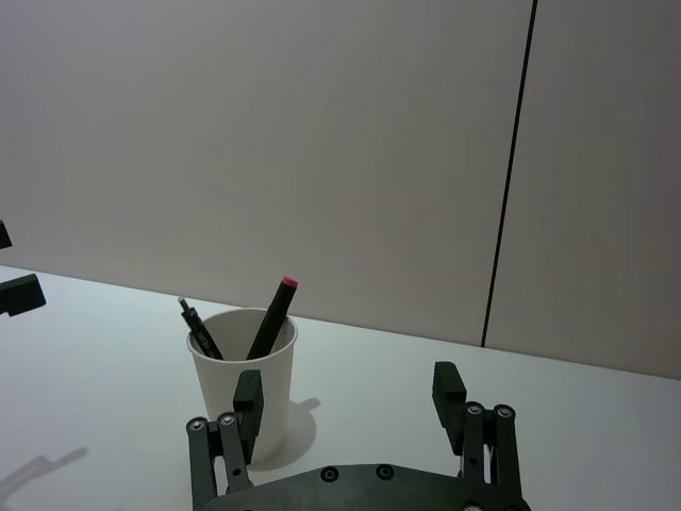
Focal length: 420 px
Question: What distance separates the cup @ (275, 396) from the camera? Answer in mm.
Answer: 342

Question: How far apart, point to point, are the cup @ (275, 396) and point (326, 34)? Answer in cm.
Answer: 38.1

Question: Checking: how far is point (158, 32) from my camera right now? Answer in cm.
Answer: 51.3

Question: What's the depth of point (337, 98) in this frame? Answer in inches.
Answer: 19.0

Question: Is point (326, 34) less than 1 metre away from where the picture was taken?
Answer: Yes.

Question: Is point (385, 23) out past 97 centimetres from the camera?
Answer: No.

